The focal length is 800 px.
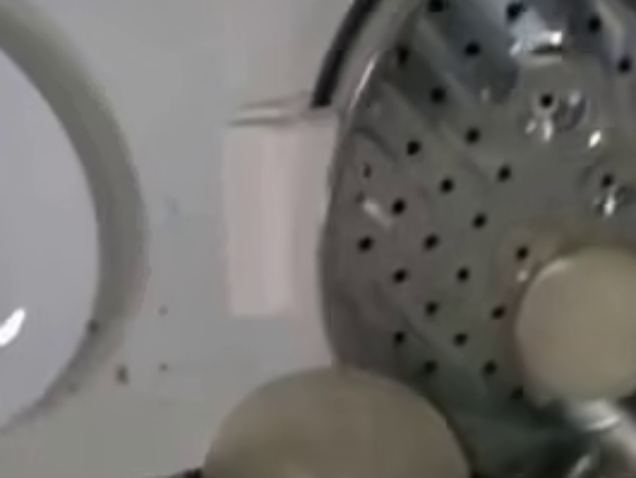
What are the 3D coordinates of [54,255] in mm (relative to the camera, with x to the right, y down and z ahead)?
(-166, 11, 496)

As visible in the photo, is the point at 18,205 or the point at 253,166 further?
the point at 18,205

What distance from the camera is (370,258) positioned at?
0.38 meters

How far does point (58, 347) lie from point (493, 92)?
32.1cm

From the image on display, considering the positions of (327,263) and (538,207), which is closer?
(327,263)

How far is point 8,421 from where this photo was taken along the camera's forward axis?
1.737 feet

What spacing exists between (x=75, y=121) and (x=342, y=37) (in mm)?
222

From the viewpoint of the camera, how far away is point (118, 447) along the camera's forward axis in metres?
0.57

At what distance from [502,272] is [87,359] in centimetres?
30.1

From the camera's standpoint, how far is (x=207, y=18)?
18.60 inches

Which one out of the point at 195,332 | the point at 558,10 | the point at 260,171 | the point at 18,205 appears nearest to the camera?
the point at 260,171

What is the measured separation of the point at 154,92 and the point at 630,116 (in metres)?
0.27

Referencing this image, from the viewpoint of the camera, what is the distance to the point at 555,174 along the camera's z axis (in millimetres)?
376

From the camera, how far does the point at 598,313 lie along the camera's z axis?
36.9 cm

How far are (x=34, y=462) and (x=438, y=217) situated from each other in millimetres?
370

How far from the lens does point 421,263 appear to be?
1.267 ft

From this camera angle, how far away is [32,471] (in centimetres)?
57.2

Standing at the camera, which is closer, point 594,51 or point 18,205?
point 594,51

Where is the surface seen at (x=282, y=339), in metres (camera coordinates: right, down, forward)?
(-0.026, 0.072, 0.559)

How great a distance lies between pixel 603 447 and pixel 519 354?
7.0cm

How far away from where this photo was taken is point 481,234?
384 mm

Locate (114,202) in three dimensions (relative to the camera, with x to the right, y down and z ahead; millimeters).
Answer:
(-130, -22, 506)

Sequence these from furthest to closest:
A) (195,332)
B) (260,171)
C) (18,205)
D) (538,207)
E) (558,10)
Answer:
(195,332) → (18,205) → (538,207) → (558,10) → (260,171)
